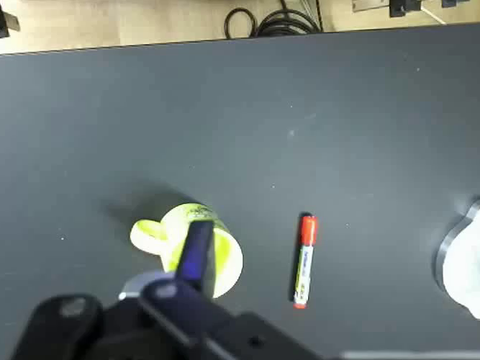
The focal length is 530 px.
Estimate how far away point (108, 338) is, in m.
0.11
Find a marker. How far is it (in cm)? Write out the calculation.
Location: (307, 222)
Endpoints: (300, 308), (310, 215)
Size in pixels = √((310 - 300)² + (308 - 215)²) = 94 px
Actual size ≈ 13.2 cm
Depth = focal length · actual size / size in pixels = 530 · 13.2 / 94 = 74.4 cm
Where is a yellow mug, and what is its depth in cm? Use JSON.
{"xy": [157, 236], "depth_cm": 58.8}
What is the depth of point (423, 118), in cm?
72.5
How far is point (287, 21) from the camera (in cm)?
146.5
